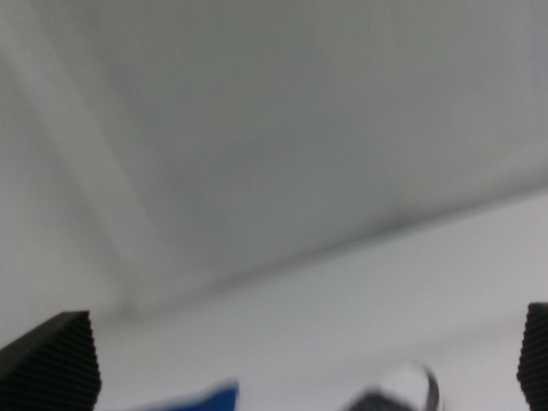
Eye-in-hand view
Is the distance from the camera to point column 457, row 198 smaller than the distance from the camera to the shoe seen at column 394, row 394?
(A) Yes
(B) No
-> (B) No
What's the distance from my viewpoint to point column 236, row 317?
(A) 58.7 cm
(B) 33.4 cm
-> (A) 58.7 cm
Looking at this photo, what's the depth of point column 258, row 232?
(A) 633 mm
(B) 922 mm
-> (A) 633 mm
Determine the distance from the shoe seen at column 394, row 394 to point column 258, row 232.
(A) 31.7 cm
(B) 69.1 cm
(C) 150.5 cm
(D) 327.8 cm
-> (A) 31.7 cm
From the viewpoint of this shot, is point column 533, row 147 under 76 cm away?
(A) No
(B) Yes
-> (B) Yes
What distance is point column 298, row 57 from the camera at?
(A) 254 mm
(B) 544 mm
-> (B) 544 mm
